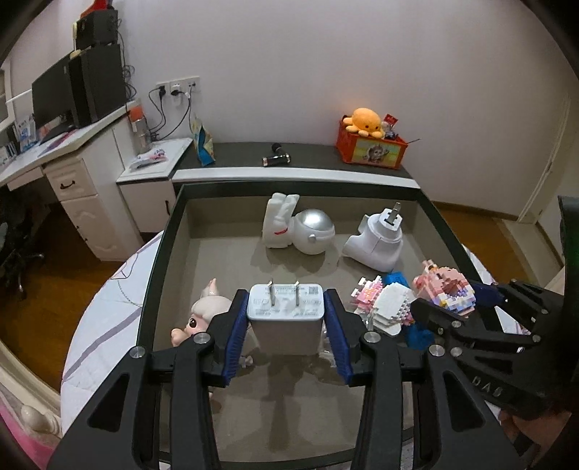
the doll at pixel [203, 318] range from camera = 13.0 centimetres
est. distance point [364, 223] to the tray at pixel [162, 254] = 18.7 centimetres
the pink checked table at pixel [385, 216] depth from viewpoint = pink checked table not visible
